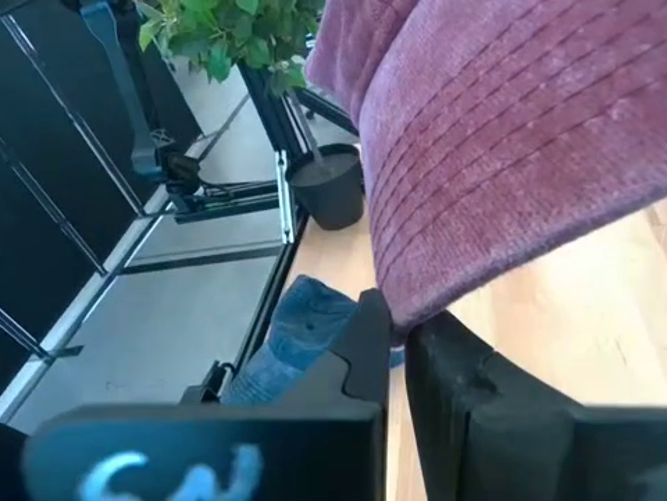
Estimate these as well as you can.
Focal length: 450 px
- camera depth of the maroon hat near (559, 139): 75 millimeters
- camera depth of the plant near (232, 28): 507 millimeters
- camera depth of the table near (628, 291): 466 millimeters
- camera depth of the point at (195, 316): 2114 millimeters
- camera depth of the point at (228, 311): 2071 millimeters
